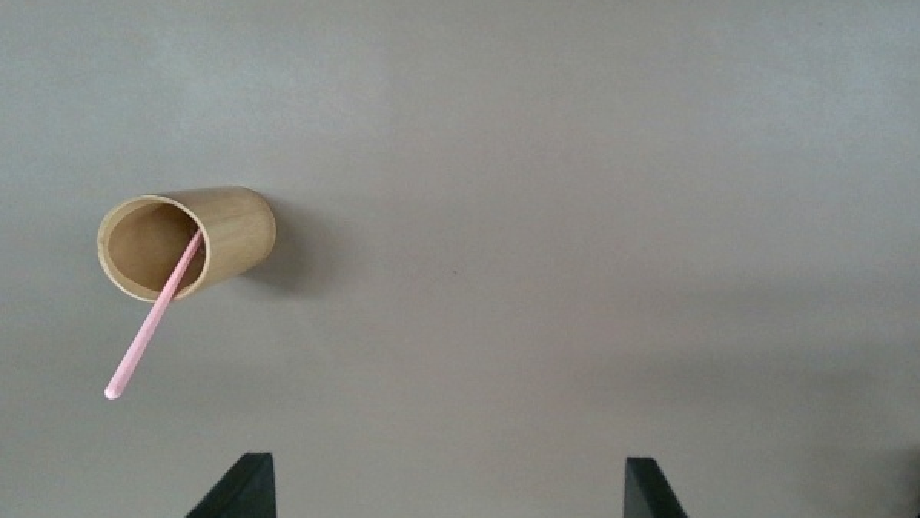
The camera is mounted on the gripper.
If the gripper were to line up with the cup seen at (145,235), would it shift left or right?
Left, no doubt.
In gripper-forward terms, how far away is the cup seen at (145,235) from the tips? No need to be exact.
That'd be 31 cm.
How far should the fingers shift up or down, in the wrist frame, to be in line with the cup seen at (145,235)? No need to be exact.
Offset is 4 cm up.
